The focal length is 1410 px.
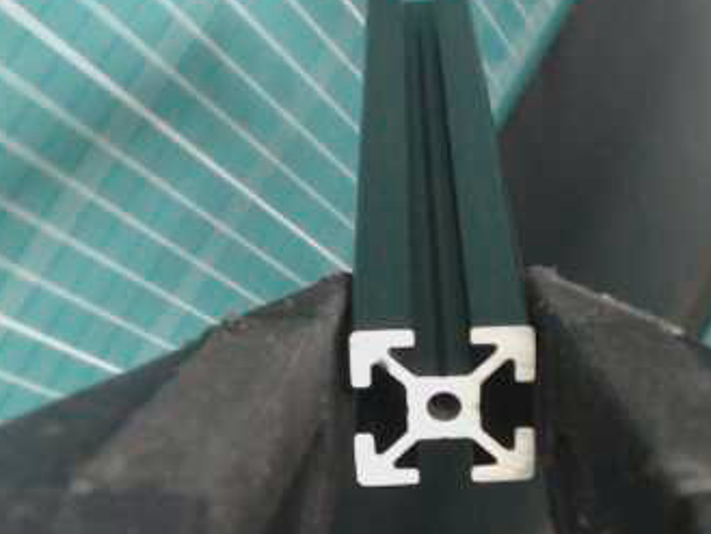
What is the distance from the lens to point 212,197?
0.331 m

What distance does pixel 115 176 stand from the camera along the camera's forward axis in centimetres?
30.2

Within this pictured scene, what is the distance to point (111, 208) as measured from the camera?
0.306 meters

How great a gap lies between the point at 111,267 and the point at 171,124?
1.37 inches

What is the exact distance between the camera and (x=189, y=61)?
0.997ft

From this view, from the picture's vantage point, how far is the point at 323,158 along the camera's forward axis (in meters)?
0.359

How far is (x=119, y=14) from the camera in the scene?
282mm

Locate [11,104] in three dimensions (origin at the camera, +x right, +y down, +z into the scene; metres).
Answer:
(-0.066, -0.031, 0.271)

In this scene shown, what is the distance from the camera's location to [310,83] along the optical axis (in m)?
0.340

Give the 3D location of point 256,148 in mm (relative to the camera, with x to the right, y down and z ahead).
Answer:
(-24, -28, 336)

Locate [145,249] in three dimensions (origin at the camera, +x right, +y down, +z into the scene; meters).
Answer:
(-0.048, -0.004, 0.322)

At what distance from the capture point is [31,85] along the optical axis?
273 mm

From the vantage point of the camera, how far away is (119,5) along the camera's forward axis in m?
0.281

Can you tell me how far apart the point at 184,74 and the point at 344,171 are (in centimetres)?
7.5
